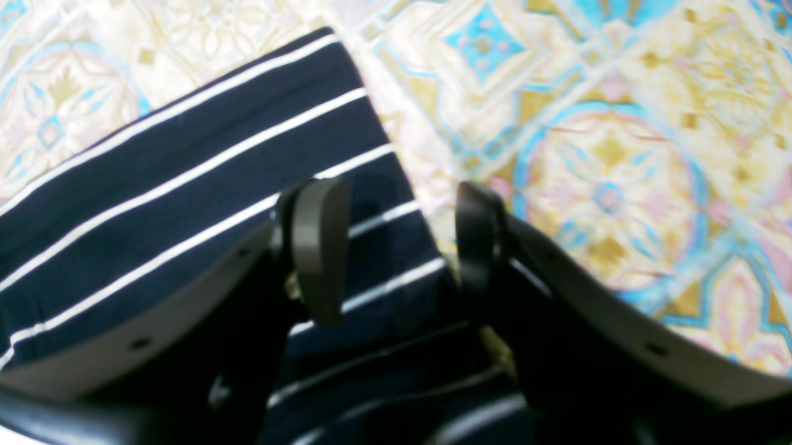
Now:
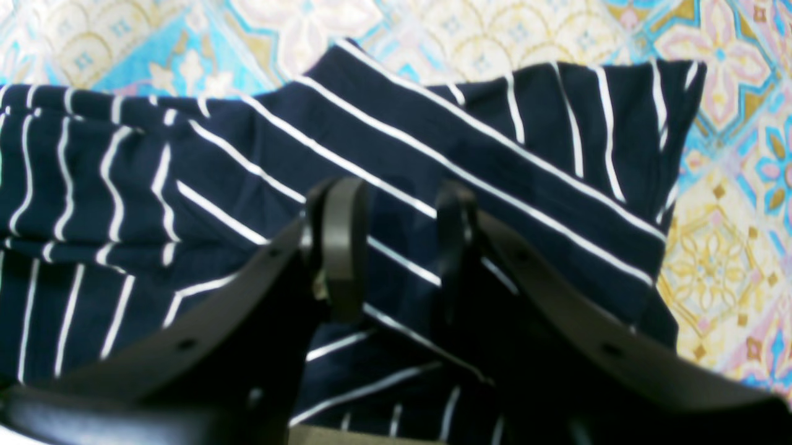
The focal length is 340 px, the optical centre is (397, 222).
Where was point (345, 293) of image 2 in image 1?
on the gripper
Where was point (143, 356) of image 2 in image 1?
on the gripper
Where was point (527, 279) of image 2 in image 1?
on the gripper
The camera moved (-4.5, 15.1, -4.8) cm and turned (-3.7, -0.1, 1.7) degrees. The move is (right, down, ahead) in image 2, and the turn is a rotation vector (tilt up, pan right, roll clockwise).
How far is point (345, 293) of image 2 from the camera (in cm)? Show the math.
Same point in image 1: it moves with the camera, so can't triangulate
Estimated depth ≈ 9.1 cm
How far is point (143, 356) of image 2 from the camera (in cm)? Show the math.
Same point in image 1: it moves with the camera, so can't triangulate
Estimated depth ≈ 5.4 cm
